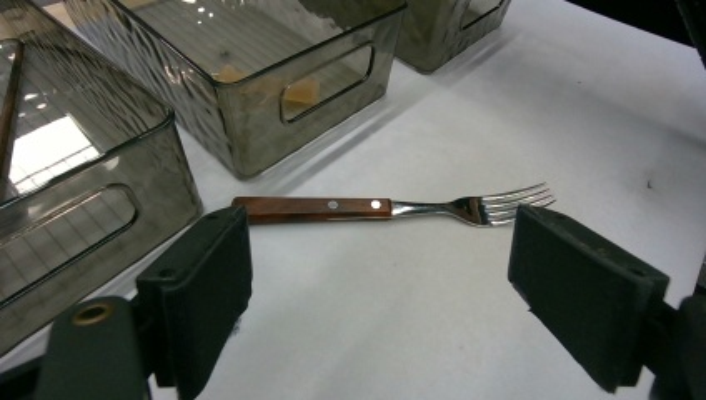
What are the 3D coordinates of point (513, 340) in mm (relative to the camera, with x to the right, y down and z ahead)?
(87, 76, 194)

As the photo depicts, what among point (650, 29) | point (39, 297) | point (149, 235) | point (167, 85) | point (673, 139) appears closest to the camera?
point (39, 297)

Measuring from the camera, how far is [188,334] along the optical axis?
0.066m

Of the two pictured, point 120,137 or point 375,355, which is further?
point 120,137

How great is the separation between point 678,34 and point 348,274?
1.704 feet

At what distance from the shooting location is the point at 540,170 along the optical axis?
10.75 inches

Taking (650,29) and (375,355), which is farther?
(650,29)

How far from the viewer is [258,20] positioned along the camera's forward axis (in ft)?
1.171

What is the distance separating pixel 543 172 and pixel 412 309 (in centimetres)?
15.6

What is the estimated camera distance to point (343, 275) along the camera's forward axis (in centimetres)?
20.7

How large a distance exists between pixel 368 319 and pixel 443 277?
5.2 centimetres

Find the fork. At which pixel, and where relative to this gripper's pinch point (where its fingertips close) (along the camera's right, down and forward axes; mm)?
(392, 205), offset (15, -4, 118)

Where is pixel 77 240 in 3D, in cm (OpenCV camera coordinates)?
(-15.4, 2.3, 20.0)

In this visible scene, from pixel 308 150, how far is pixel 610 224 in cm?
21.7

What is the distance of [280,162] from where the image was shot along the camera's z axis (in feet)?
0.829

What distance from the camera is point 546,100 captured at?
32.8 cm

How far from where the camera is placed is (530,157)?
11.03 inches

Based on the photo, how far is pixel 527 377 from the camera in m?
0.184
